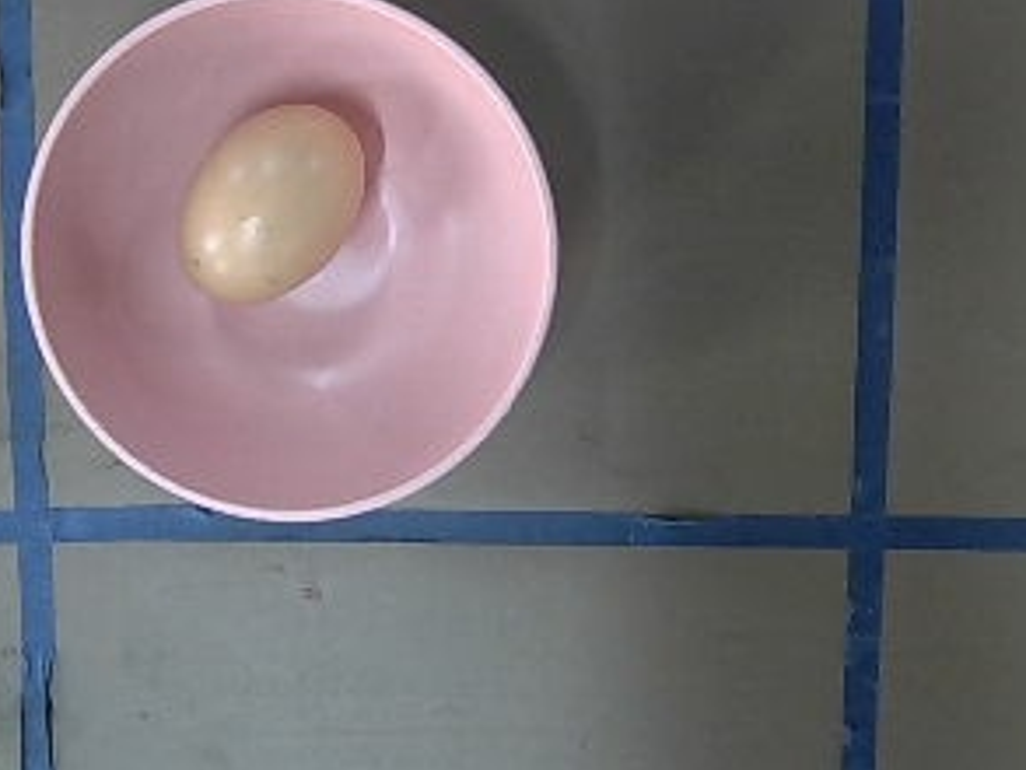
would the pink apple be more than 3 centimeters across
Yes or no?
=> This image doesn't seem to have a pink apple in it.
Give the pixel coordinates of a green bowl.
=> This image doesn't seem to have a green bowl in it.
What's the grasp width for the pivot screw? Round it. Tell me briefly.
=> This photo doesn't show any pivot screw.
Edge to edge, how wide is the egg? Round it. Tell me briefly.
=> From the image, the width of the egg is estimated at 6 centimeters.
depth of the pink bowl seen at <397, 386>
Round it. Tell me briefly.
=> The camera is separated from the pink bowl seen at <397, 386> by 44 centimeters.
